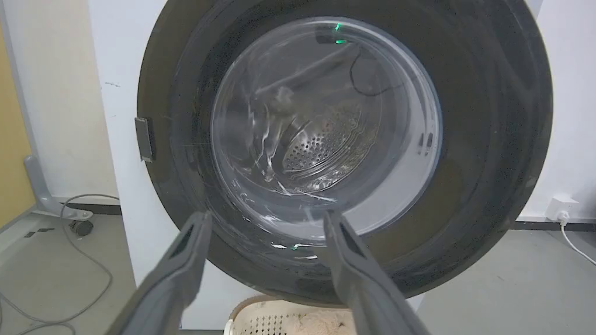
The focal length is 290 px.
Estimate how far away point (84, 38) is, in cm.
81.0
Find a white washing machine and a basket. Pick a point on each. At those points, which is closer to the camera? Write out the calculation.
White washing machine: pixel (361, 108), depth ≈ 46.2 cm
Basket: pixel (260, 314), depth ≈ 58.1 cm
Depths: 46.2 < 58.1
Closer to the camera: white washing machine
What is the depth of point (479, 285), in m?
0.875
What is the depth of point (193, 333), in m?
0.664
